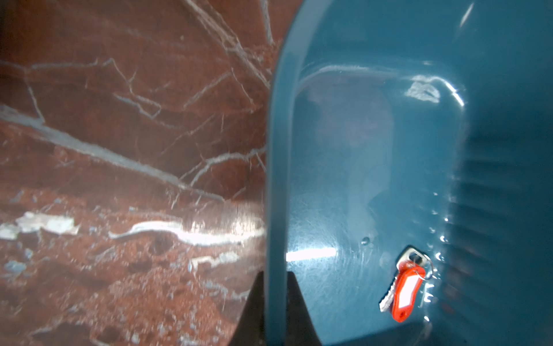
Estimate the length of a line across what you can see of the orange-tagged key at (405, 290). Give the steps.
Actual size ~ 5.0 cm
Edge pixels: (395, 320), (415, 264)
Size in the image = sqrt((415 - 395)**2 + (320 - 264)**2) = 59 px
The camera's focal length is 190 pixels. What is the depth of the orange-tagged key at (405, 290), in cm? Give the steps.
Depth = focal length * actual size / size in the image = 190 * 5.0 / 59 = 16.1 cm
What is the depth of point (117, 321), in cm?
14.4
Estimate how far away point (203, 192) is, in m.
0.13
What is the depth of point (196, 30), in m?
0.11
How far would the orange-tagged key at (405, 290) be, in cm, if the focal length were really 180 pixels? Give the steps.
Depth = focal length * actual size / size in the image = 180 * 5.0 / 59 = 15.3 cm
